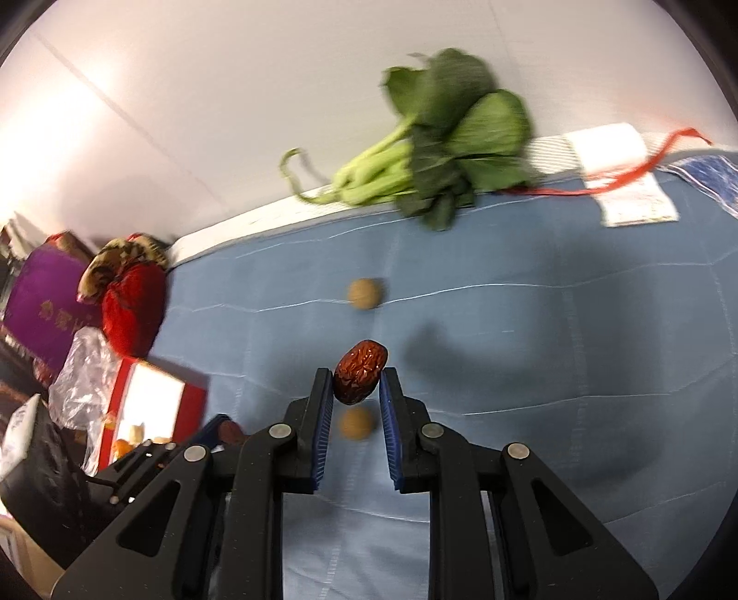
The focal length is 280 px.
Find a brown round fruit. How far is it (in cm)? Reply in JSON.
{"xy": [365, 292], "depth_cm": 19.4}
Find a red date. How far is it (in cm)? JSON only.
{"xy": [357, 371], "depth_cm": 12.1}
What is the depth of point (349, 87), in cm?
19.1
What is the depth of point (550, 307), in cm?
13.7
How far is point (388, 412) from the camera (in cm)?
9.3
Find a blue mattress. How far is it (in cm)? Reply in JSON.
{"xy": [544, 327], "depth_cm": 13.5}
